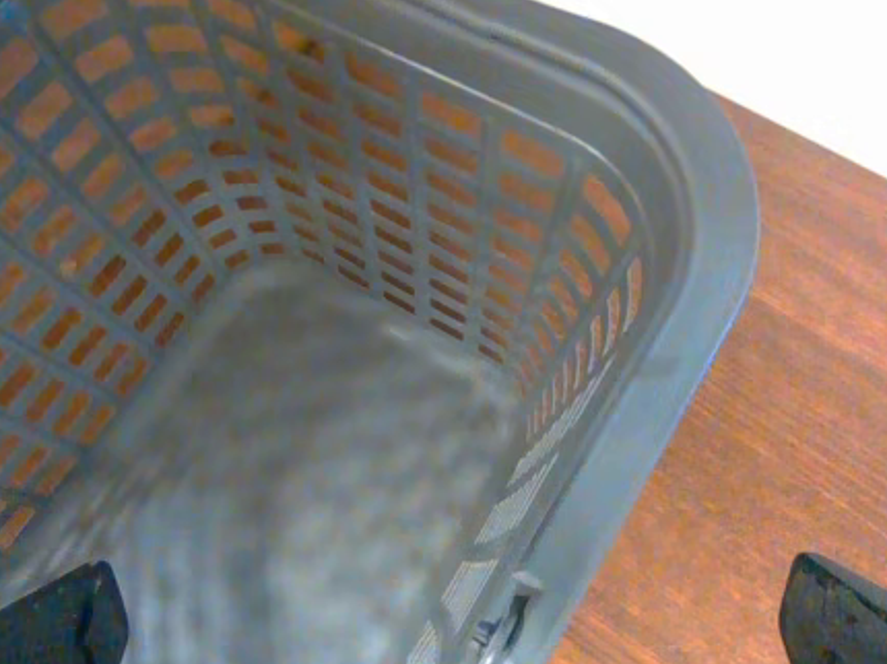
[INFO] the grey basket @ (87, 147) in-plane gripper correction: 18.8 centimeters left, 2.0 centimeters up
